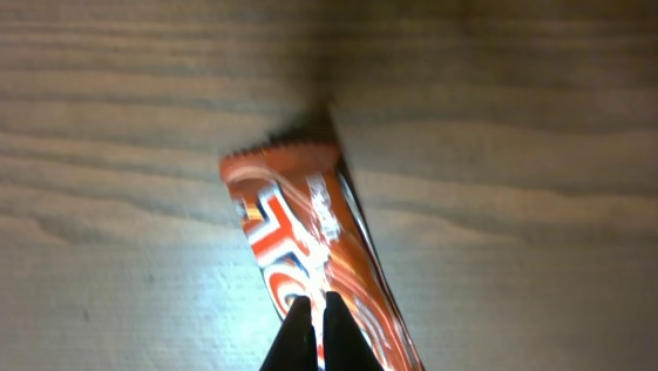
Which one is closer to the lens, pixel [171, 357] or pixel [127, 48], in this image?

Between pixel [171, 357] and pixel [127, 48], the lens is nearest to pixel [127, 48].

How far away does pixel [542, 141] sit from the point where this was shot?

Pixel [542, 141] lies at roughly 15.8 cm from the camera.

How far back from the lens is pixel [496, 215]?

The depth at pixel [496, 215] is 16.5 cm.

